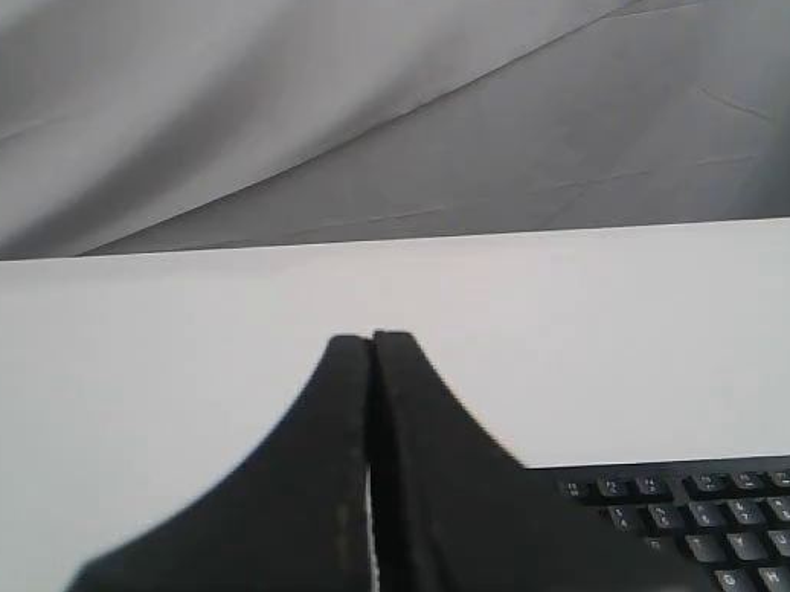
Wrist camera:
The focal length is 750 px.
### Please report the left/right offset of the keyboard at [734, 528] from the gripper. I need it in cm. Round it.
11 to the right

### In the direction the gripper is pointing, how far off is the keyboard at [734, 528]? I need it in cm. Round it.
8

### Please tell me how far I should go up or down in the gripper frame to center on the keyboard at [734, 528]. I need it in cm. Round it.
10 down

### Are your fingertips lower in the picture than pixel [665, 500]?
no

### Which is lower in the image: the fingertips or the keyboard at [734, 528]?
the keyboard at [734, 528]

